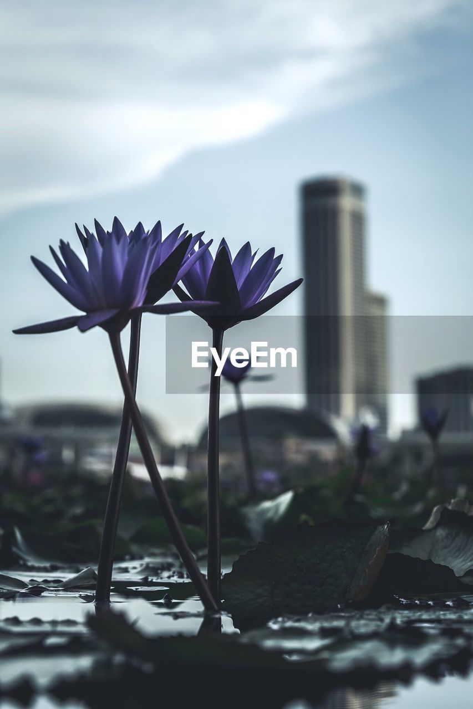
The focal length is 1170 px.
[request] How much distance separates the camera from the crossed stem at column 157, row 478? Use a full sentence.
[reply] The z-distance from the camera to the crossed stem at column 157, row 478 is 83.9 centimeters.
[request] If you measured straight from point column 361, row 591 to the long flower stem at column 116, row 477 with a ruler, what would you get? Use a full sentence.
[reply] From point column 361, row 591 to the long flower stem at column 116, row 477 it is 20.8 centimeters.
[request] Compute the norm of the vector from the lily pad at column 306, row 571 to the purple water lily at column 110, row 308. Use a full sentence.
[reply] The distance from the lily pad at column 306, row 571 to the purple water lily at column 110, row 308 is 27.7 centimeters.
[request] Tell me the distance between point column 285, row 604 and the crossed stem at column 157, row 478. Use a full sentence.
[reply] A string stretched from point column 285, row 604 to the crossed stem at column 157, row 478 would measure 16.1 centimeters.
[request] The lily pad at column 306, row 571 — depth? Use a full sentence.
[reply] The distance from the camera to the lily pad at column 306, row 571 comes out to 94.0 centimeters.
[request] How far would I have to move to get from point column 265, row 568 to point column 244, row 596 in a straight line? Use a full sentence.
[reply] Measured in 3D, the distance from point column 265, row 568 to point column 244, row 596 is 3.2 centimeters.
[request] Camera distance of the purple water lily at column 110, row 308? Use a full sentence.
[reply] The distance between the lens and the purple water lily at column 110, row 308 is 83.0 centimeters.
